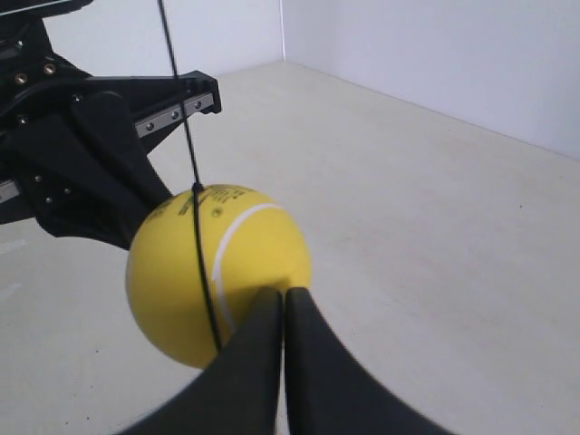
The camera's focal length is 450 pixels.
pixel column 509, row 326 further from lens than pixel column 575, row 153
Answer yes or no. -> No
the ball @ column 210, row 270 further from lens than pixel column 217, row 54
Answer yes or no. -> No
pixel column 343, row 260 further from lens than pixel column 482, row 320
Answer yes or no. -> Yes
